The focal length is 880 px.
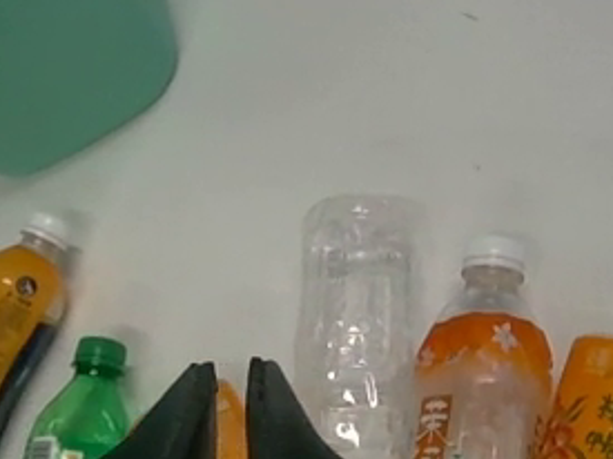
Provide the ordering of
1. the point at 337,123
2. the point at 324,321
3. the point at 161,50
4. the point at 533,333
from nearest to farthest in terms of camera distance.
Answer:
the point at 533,333, the point at 324,321, the point at 337,123, the point at 161,50

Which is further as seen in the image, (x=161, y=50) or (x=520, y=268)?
(x=161, y=50)

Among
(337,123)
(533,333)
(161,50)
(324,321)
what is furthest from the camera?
(161,50)

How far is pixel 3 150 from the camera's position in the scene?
0.61m

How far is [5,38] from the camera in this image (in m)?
0.52

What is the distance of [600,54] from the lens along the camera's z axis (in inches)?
19.82

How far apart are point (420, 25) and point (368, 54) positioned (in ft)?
0.12

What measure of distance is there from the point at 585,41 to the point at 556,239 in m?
0.12

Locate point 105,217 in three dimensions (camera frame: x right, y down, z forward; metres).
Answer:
(-0.138, -0.008, 0.599)

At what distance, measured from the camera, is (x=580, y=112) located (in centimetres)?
49.3

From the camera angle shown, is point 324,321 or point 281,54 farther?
point 281,54

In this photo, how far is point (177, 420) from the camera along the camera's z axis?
0.386 feet

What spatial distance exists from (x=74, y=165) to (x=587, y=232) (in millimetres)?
359

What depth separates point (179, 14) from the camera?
0.66 m

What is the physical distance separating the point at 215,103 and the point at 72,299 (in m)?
0.16

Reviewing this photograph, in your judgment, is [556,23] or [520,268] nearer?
[520,268]

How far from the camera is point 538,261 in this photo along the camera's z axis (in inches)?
18.34

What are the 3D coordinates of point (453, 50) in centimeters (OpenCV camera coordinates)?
(8.8, -10.8, 54.4)

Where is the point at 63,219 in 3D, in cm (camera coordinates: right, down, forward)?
(-17.1, -0.7, 61.3)

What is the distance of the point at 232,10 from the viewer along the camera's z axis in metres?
0.63

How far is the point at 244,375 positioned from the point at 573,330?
18.3cm

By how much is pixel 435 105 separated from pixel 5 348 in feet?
0.98

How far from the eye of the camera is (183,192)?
1.905 ft
